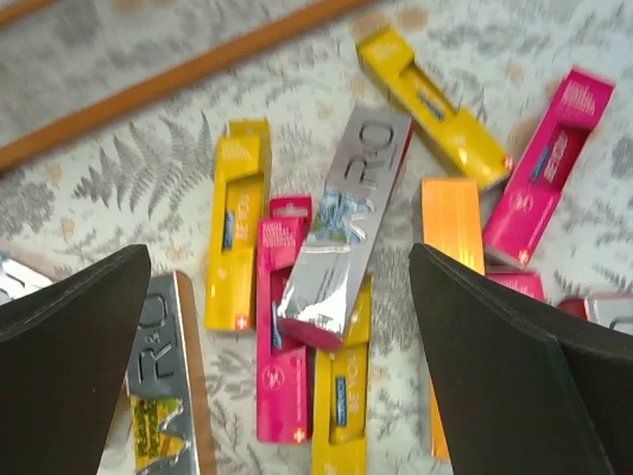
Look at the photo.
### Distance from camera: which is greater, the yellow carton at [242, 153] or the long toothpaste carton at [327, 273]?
yellow carton

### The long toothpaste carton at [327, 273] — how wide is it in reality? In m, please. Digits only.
0.04

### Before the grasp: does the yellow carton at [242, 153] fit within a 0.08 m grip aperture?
Yes.

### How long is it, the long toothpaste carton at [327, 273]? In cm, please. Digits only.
19

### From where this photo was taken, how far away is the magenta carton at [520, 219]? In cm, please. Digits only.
33

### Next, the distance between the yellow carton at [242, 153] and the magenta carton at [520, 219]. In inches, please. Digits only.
9

